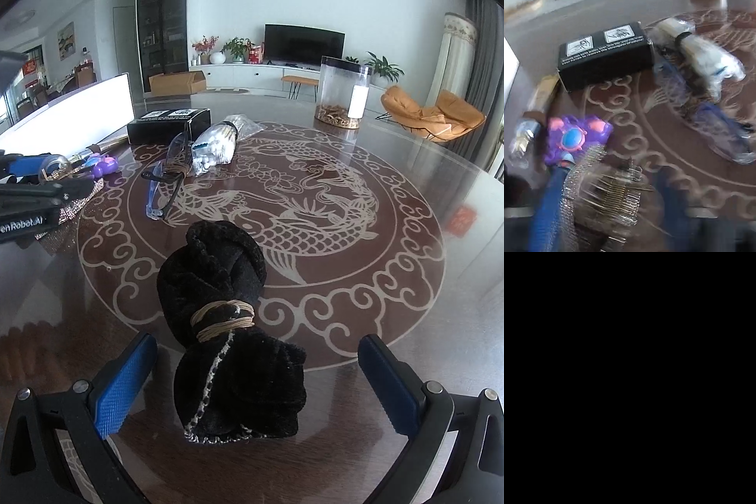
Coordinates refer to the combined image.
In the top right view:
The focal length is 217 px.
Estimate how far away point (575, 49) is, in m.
0.236
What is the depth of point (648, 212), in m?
0.141
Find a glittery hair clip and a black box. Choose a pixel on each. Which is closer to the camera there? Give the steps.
Glittery hair clip: at (609, 196), depth ≈ 11.3 cm
Black box: at (605, 55), depth ≈ 21.5 cm
Compare the depths: 11.3 < 21.5
Closer to the camera: glittery hair clip
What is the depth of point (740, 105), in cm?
17.2
